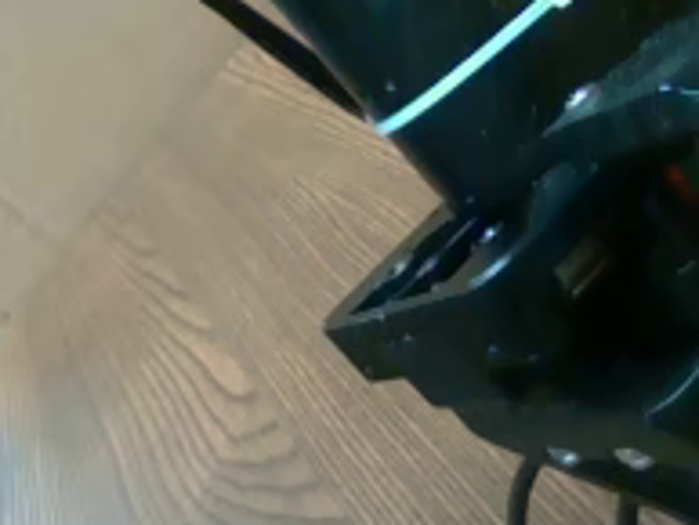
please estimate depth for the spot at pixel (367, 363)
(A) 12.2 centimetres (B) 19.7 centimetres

(B) 19.7 centimetres

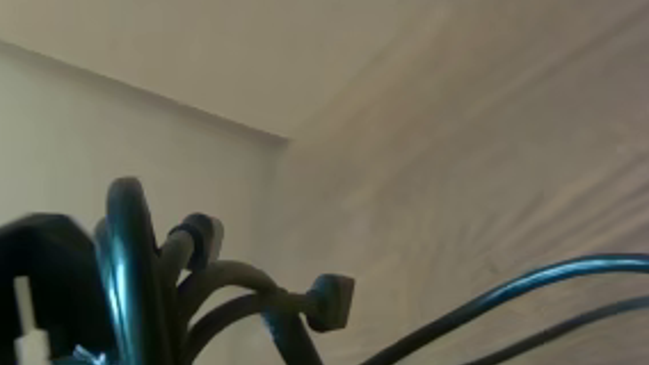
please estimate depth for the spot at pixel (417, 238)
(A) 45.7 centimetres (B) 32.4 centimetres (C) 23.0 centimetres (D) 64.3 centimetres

(D) 64.3 centimetres

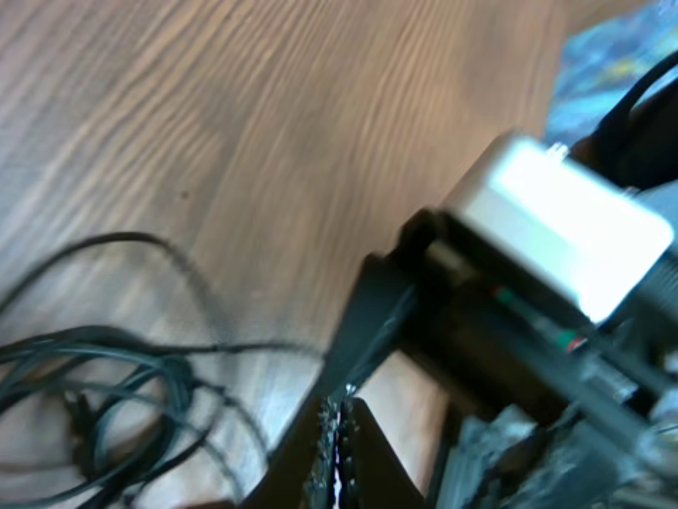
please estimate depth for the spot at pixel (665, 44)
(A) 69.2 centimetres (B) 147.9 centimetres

(A) 69.2 centimetres

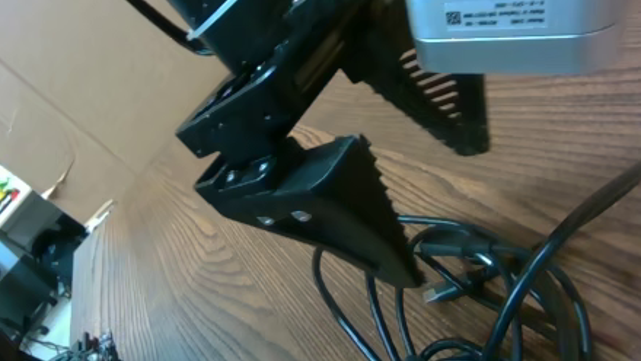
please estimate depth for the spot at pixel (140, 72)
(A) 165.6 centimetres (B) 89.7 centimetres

(B) 89.7 centimetres

